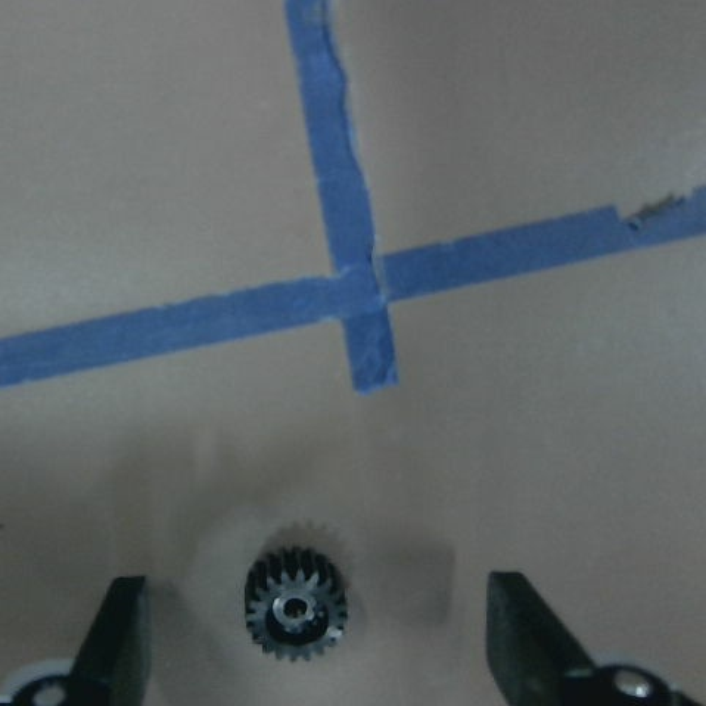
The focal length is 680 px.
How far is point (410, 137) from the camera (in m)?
0.14
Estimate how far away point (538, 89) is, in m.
0.14
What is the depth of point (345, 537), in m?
0.15
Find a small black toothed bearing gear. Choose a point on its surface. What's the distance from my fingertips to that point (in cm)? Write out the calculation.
Where the fingertips would meet: at (314, 600), depth ≈ 16.0 cm
Small black toothed bearing gear: at (295, 599), depth ≈ 14.9 cm
Forward = object depth − fingertip depth = 14.9 − 16.0 = -1.1 cm
Right of the fingertips ≈ -0.5 cm
Down from the fingertips ≈ -0.4 cm
Straight-line distance = √(forward² + right² + down²) = √((-1.1)² + (-0.5)² + (-0.4)²) = 1.3 cm
